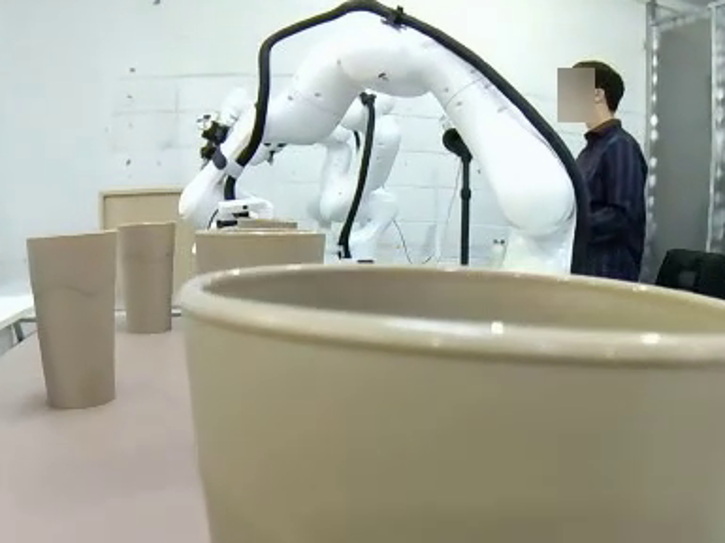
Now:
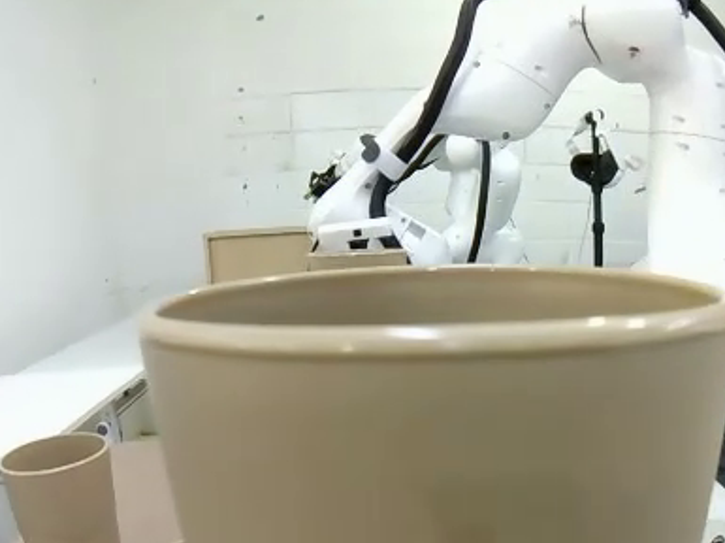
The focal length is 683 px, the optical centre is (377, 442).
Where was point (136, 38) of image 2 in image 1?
[38, 15]
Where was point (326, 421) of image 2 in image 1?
moved
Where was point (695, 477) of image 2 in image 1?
on the gripper
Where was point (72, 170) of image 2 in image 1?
out of view
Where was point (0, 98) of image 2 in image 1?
out of view
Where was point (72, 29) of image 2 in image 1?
out of view
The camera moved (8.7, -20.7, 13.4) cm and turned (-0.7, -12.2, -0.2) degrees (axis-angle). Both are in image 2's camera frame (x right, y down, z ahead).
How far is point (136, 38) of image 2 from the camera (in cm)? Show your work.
Same point in image 1: (38, 15)
Lens distortion: too large to triangulate
Estimated depth ≈ 289.4 cm
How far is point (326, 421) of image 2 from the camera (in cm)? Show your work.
Same point in image 1: it moved, so can't triangulate
Estimated depth ≈ 6.2 cm
